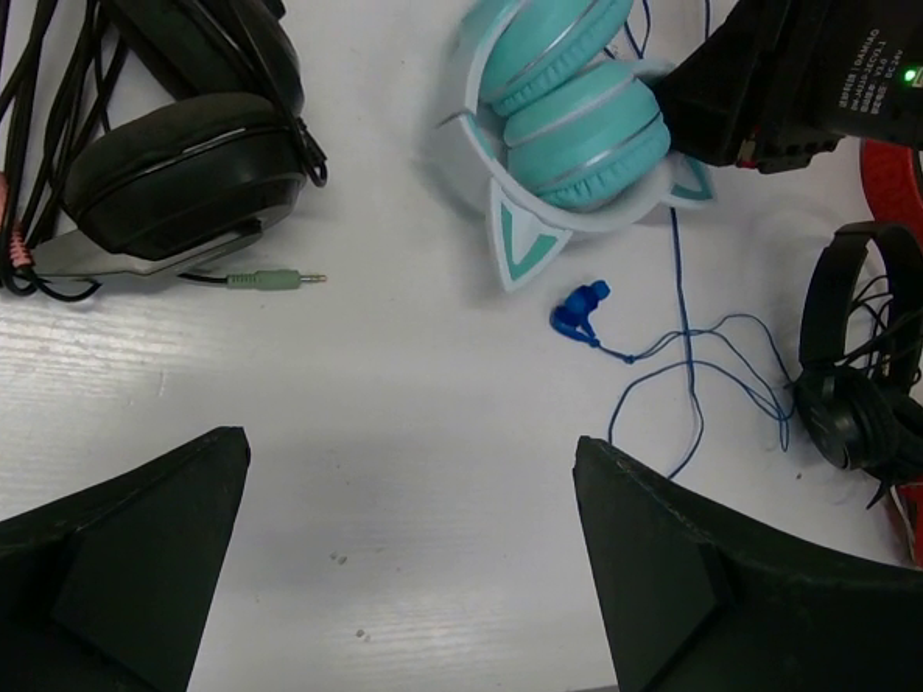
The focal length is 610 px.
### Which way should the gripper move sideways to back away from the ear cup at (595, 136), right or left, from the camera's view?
Left.

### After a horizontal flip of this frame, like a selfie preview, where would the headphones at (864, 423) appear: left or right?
Left.

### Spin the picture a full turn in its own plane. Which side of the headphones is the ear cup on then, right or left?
Left.

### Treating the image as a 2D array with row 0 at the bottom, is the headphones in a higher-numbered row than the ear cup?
No.

